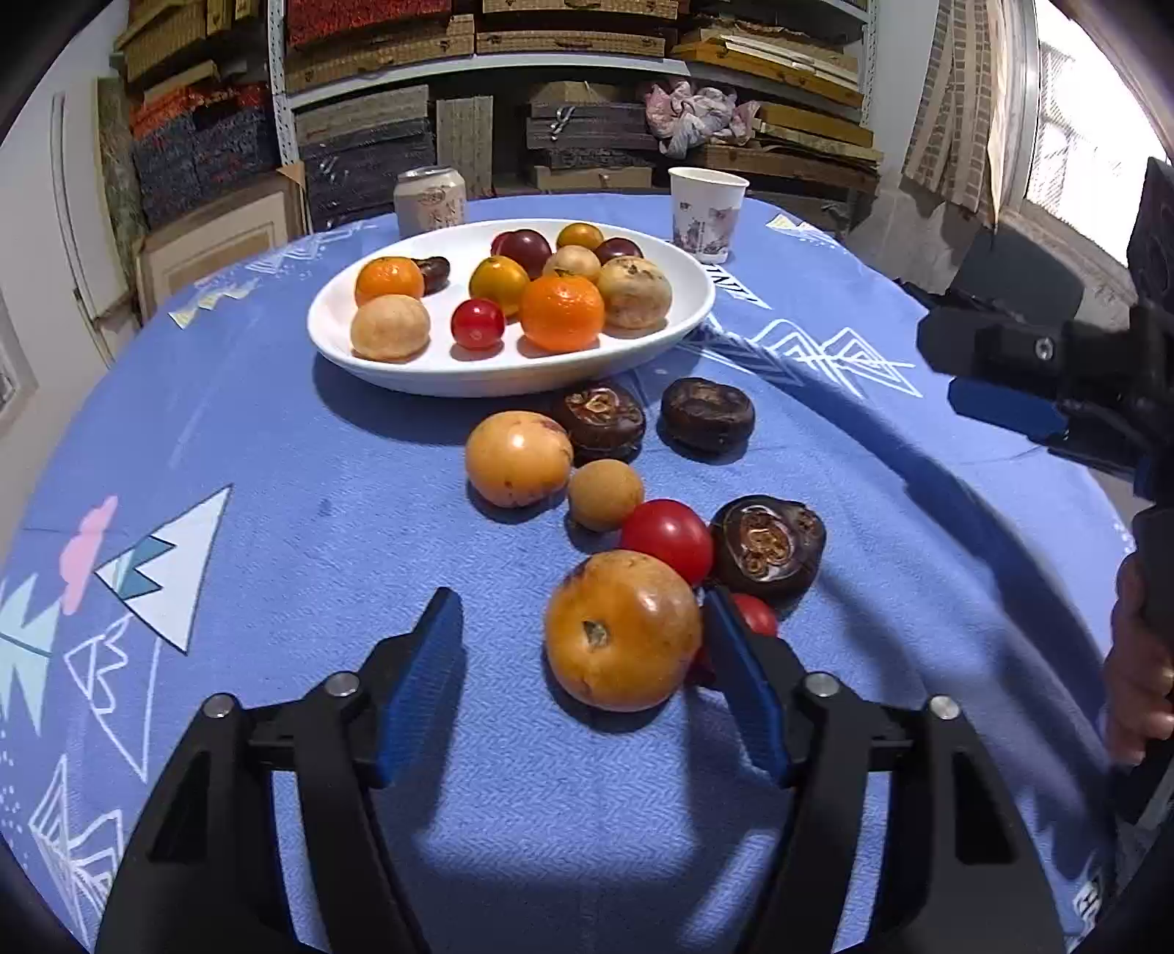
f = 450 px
1. In this photo, with respect to the white plate at (446,369), does the red tomato at (666,531) appear left or right?
right
2. Which way must the dark fruit at (706,415) move to reach the white plate at (446,369), left or right?
left
3. For reaching the orange fruit at (560,312), does the red tomato at (666,531) go up or down in the picture?
up
4. Looking at the orange fruit at (560,312), would the red tomato at (666,531) have to come closer to the camera or go farther from it to end up there?
farther
5. Given a 20 millimeters finger opening, is the dark fruit at (706,415) too wide?
yes
6. Ignoring horizontal offset, is the red tomato at (666,531) down or up from the white plate at (446,369) in the frame?
down
